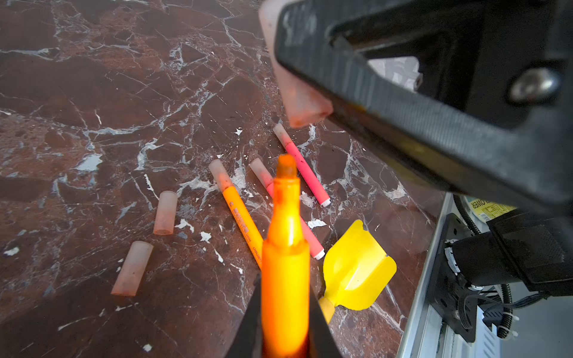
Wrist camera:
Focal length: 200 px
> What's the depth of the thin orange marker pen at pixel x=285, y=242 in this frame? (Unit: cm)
The thin orange marker pen at pixel x=285, y=242 sits about 5.7 cm away.
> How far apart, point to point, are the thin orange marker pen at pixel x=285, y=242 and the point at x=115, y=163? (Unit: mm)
Approximately 221 mm.
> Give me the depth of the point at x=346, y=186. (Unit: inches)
The point at x=346, y=186 sits about 12.5 in away.
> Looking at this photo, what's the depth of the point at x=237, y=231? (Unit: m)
It's roughly 0.213 m from the lens.
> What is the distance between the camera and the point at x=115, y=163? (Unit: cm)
The camera is 19.8 cm from the point at x=115, y=163.
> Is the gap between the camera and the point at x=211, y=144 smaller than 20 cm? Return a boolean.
false
